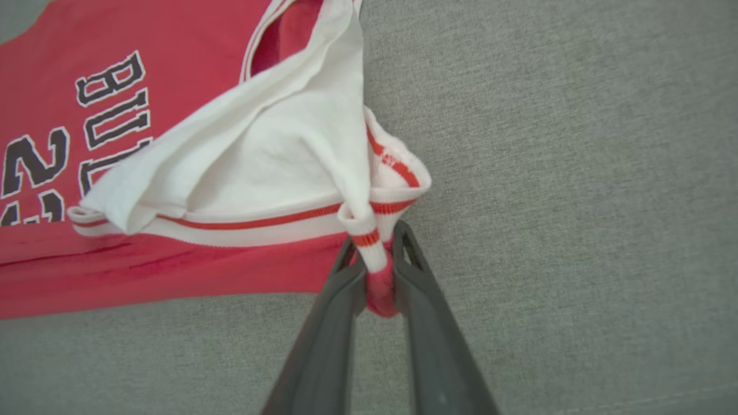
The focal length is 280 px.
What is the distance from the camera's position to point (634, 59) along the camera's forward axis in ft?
0.391

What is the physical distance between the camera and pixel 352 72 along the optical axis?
0.117 metres

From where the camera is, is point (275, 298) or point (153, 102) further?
point (153, 102)

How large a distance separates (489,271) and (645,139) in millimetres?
86

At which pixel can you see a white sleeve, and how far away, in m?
(271,150), 0.102 m

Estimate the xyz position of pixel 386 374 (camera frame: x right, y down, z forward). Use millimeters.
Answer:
(9, 75, 127)

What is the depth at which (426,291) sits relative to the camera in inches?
2.83

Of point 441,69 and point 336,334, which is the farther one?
point 441,69

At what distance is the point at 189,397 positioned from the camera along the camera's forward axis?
0.479 feet

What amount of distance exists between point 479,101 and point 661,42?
0.084 metres

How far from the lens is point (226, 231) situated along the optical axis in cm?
12.5

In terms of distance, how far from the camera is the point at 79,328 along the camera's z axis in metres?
0.161

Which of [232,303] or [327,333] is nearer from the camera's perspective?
[327,333]

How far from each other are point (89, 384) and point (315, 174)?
19.6 cm

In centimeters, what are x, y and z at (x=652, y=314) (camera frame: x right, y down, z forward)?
(11.5, 4.3, 10.9)

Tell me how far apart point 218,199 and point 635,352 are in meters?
0.180

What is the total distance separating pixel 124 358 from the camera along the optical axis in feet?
0.505

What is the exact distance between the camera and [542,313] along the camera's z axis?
0.382ft
